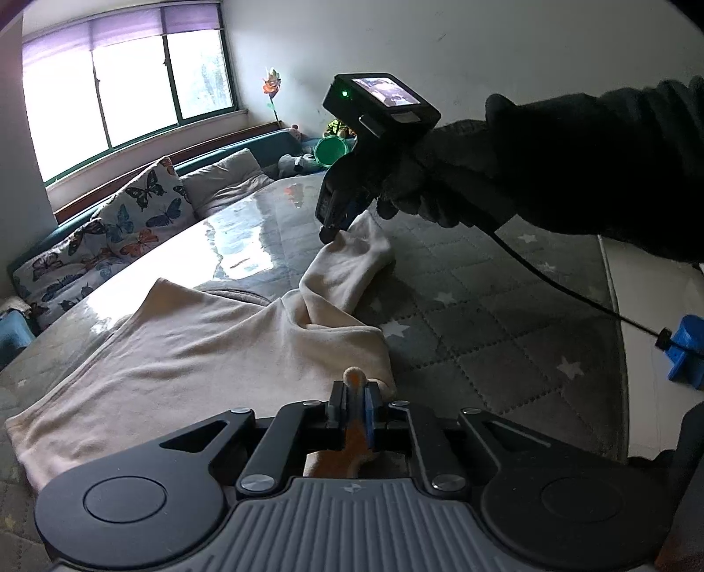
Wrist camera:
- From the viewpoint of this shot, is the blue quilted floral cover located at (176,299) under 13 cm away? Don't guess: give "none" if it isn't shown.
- none
- Depth to the cream long-sleeved garment located at (198,347), please. [centimeters]
Don't guess: give "none" if it isn't shown.
- 27.9 cm
- Can you tell how far the grey quilted table cover located at (484,308) is from the camera (centimeters)? Don't guess: give "none" if it isn't shown.
- 26.8 cm
